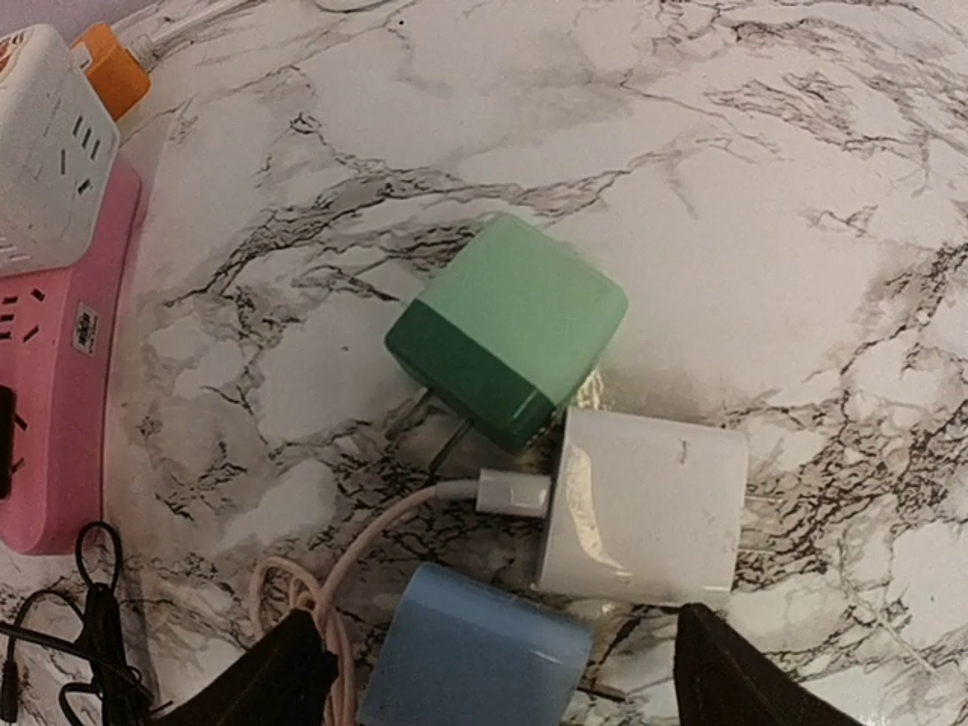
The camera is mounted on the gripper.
**Question:** Where, right or left, would the white power strip at (x=79, y=162) be in a top-bottom flipped copy of the picture?
**Answer:** left

**Question:** Measuring distance in pixels from the image's bottom edge, which of the pink power strip at (x=58, y=310) or the white power strip at (x=79, y=162) is closer?
**Answer:** the pink power strip

